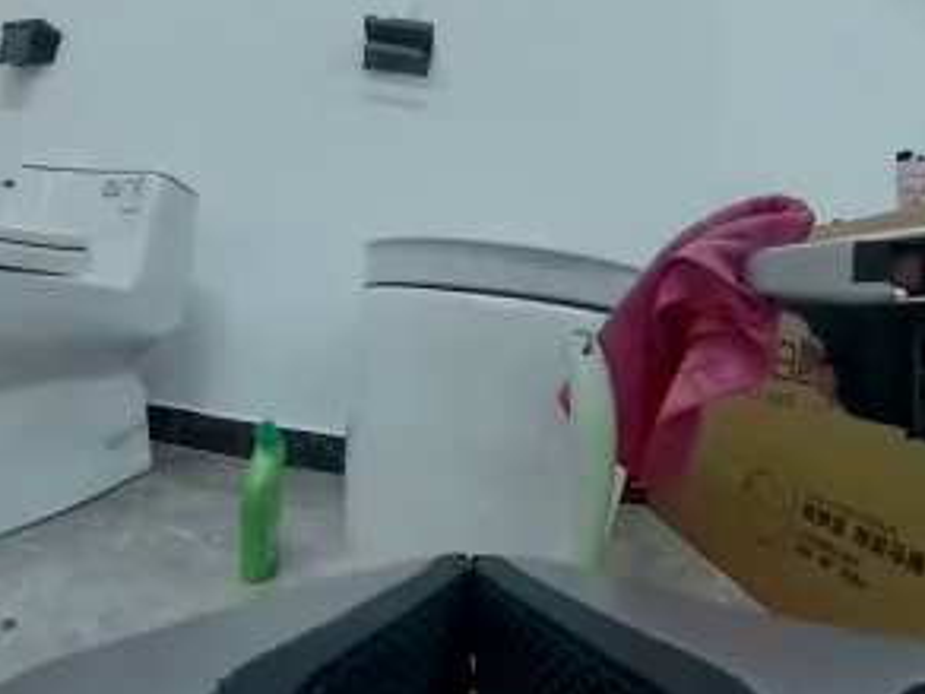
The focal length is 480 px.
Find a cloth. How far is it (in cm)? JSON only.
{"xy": [704, 318], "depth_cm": 25.0}
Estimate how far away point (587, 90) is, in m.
1.149
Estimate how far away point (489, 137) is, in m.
1.133
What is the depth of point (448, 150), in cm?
112.6
